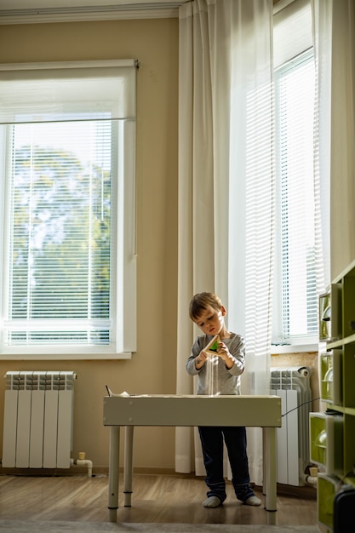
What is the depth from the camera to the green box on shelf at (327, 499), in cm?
244.1
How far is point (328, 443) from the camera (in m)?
2.393
